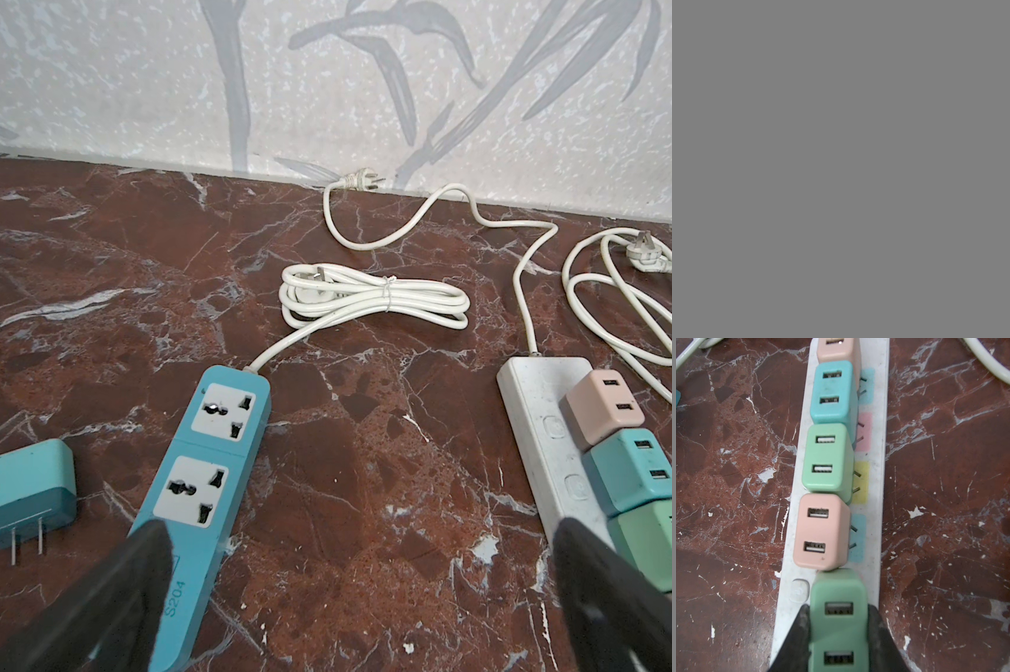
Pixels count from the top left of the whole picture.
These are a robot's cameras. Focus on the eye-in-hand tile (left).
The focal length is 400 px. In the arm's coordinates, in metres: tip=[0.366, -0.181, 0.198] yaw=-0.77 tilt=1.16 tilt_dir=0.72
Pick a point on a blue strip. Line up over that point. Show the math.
Blue strip: at (196, 554)
Where the gripper would land: (301, 620)
Error right in the picture: about -0.063 m
Error up in the picture: about 0.026 m
Picture right, in the arm's axes = (cos(yaw), sin(yaw)) = (cos(-0.77), sin(-0.77)) = (0.718, -0.696)
Picture up, in the arm's axes = (-sin(yaw), cos(yaw)) = (0.696, 0.718)
Move = error right * picture right + error up * picture up = -0.063 * (0.718, -0.696) + 0.026 * (0.696, 0.718) = (-0.027, 0.063) m
Target = tip + move = (0.366, -0.181) + (-0.027, 0.063) = (0.339, -0.118) m
Length of the move = sqrt((-0.027)^2 + 0.063^2) = 0.069 m
Lined up before moving (within 0.02 m)? 0.069 >= 0.02, so no
